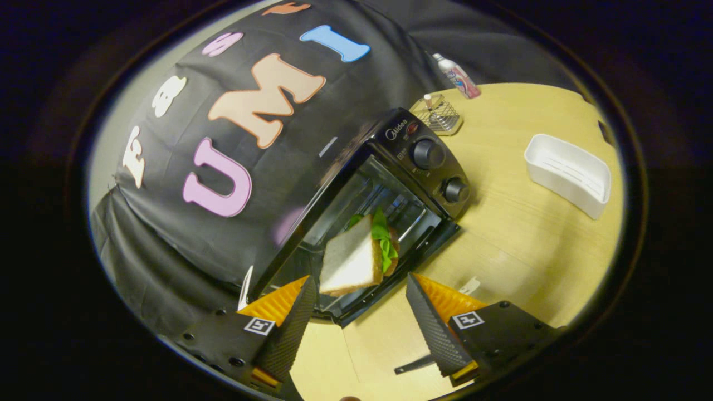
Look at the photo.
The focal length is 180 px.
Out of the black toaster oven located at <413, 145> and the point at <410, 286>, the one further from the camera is the black toaster oven located at <413, 145>.
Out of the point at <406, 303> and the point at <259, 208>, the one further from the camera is the point at <259, 208>.
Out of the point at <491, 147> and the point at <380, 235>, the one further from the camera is the point at <491, 147>.
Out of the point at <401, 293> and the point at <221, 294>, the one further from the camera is the point at <221, 294>.
